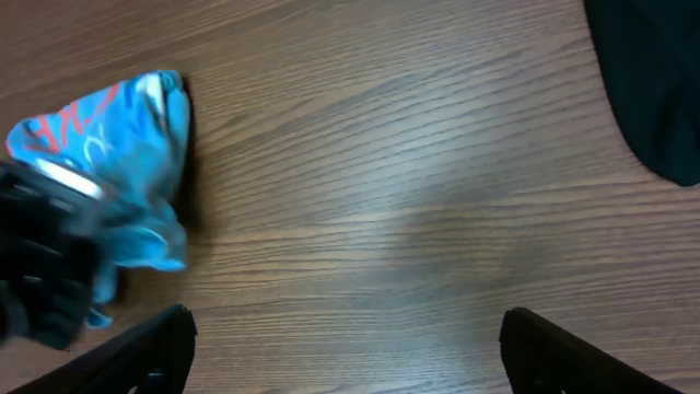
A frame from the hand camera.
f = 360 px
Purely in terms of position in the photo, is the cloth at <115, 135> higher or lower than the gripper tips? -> Higher
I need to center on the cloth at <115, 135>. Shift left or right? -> Left
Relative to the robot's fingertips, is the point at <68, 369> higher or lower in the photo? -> Lower
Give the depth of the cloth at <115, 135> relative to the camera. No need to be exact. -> Around 325 mm
